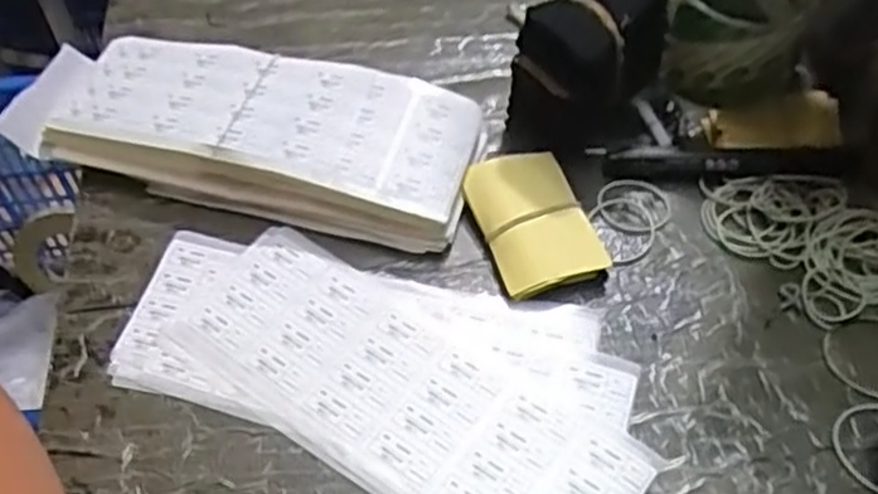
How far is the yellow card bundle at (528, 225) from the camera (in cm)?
48.3
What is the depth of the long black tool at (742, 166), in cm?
50.4
